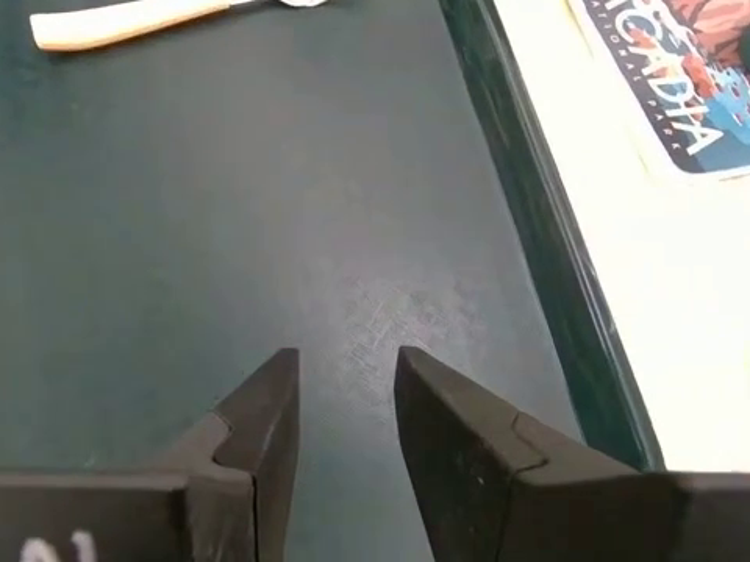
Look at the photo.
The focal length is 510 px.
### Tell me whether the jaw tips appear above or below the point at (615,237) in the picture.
Below.

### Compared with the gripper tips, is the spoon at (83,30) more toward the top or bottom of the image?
Top.

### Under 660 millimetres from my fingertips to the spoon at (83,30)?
Yes.

